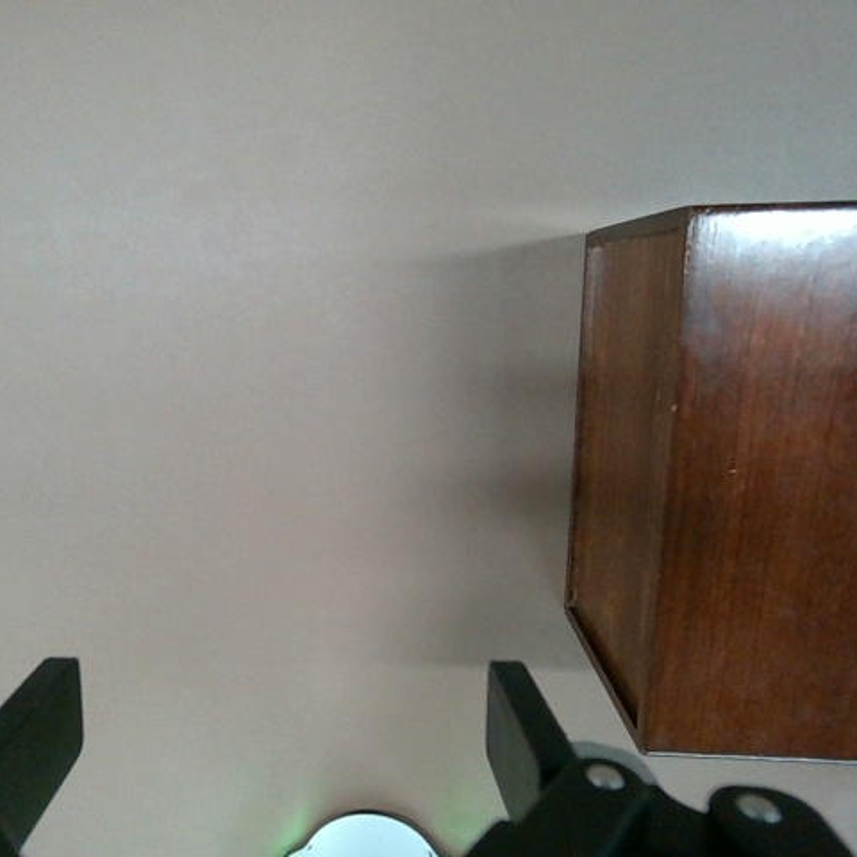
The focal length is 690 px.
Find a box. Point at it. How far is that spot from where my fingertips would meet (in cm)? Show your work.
Where the fingertips would meet: at (283, 697), depth ≈ 16.4 cm
Box: at (752, 484), depth ≈ 40.5 cm
Forward = object depth - fingertip depth = 40.5 - 16.4 = 24.1 cm
Right of the fingertips ≈ 26.1 cm
Down from the fingertips ≈ -3.4 cm
Distance = √(forward² + right² + down²) = √(24.1² + 26.1² + (-3.4)²) = 35.7 cm
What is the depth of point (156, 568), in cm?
68.3
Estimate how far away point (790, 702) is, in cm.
43.0
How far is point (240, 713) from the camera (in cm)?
70.9
